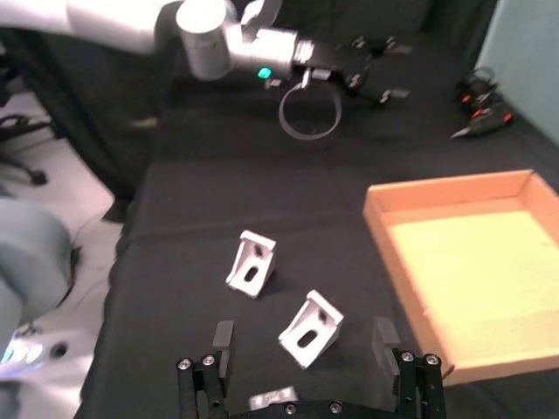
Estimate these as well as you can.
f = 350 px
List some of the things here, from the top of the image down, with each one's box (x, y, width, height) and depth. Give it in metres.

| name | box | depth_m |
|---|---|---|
| orange cardboard box | [364, 170, 195, 215] | 0.358 |
| silver metal bracket | [226, 230, 50, 69] | 0.348 |
| silver metal bracket | [279, 290, 65, 79] | 0.303 |
| silver metal bracket | [249, 386, 49, 25] | 0.269 |

